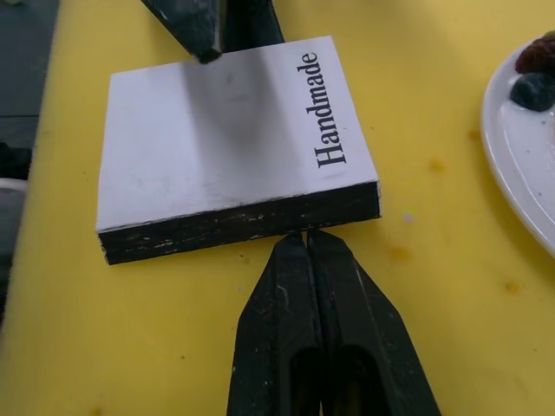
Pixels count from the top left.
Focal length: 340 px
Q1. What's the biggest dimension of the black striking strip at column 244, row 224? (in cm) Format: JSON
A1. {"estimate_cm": 8.3}

